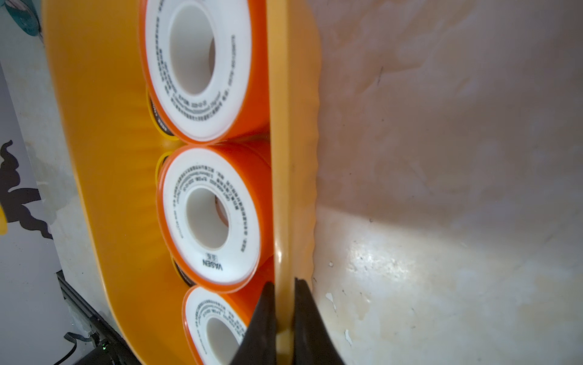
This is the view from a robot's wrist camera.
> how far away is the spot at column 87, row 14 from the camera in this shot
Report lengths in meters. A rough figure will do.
That's 0.13 meters.
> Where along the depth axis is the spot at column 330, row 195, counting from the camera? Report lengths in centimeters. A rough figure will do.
About 12 centimeters.
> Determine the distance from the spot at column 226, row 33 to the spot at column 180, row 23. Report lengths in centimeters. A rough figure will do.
Estimated: 3 centimeters.
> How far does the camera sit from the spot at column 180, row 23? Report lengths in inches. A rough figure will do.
4 inches from the camera.
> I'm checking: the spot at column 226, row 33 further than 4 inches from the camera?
no
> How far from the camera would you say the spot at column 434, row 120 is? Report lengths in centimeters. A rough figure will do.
Estimated at 9 centimeters.
